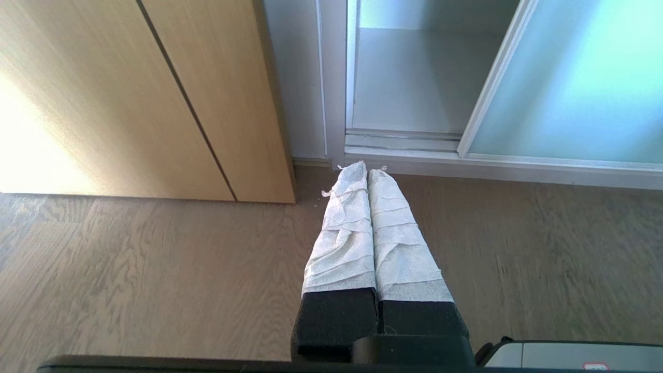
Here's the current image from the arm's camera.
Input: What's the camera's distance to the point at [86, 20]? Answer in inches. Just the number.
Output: 18.1
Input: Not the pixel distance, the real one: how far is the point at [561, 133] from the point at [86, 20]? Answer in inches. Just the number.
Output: 36.7
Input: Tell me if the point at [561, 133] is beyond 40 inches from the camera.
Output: no
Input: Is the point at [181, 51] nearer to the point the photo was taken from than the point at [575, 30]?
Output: yes
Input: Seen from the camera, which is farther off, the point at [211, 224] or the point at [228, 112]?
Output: point at [211, 224]
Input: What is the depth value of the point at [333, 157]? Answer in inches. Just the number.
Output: 34.5
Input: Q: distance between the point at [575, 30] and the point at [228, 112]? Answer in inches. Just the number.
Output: 24.7
